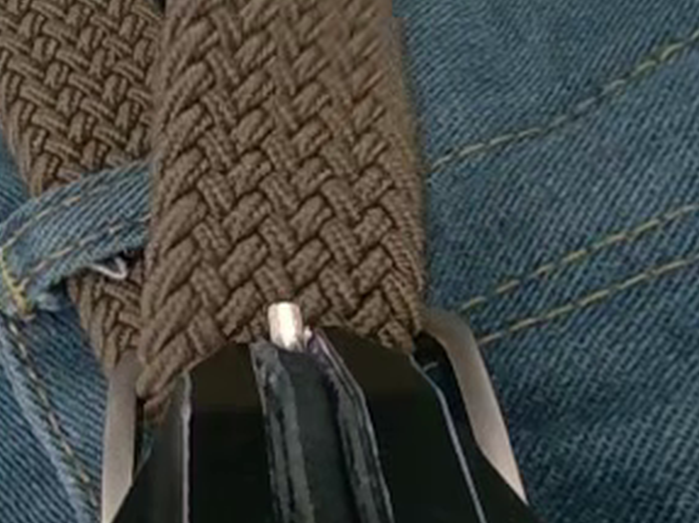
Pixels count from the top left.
- sensor-to-surface at <658, 487> distance: 4in.
- farther of the surface at <585, 507> and the surface at <239, 424>: The surface at <585, 507>.
- viewer distance to the woven strap seen at <273, 71>: 4in.
- the surface at <247, 412>/the surface at <532, 259> farther from lens: The surface at <532, 259>.
- measured distance the surface at <239, 424> to the silver buckle seen at <110, 422>: 1in.
- camera range to the silver buckle seen at <110, 422>: 4in.
- Euclidean distance the woven strap seen at <273, 71> to the surface at <585, 507>: 2in.
